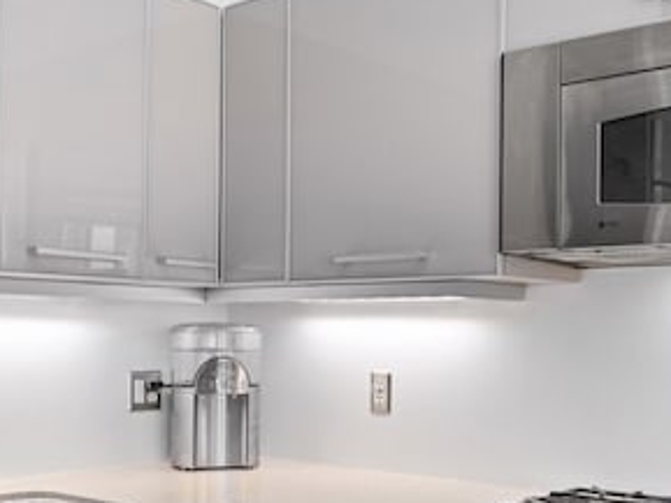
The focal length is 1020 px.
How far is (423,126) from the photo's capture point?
223 cm

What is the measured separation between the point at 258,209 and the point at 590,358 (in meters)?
0.88

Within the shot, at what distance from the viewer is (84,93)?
2.31 m

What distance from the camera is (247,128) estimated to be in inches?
102

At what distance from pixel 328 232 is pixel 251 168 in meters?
0.30

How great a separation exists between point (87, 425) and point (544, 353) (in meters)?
1.19

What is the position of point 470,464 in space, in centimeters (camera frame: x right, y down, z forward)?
(33, 53, 246)

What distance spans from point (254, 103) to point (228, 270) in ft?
1.38

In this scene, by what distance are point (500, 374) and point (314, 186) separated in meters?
0.63

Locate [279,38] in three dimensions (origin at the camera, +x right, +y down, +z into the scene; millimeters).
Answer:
(-134, -516, 2527)

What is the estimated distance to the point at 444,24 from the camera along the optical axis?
2.22 meters

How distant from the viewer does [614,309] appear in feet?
7.37

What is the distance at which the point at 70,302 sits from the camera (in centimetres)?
262

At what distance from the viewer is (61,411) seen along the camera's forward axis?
2586 mm

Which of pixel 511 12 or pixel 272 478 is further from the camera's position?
pixel 272 478

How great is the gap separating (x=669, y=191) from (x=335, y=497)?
0.98 metres

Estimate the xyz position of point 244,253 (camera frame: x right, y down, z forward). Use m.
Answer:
(-0.22, 0.01, 2.55)

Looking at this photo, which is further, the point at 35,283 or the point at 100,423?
the point at 100,423

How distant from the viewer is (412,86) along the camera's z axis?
2.26m

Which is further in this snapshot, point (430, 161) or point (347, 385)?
point (347, 385)

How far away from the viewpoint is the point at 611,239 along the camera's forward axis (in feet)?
6.21
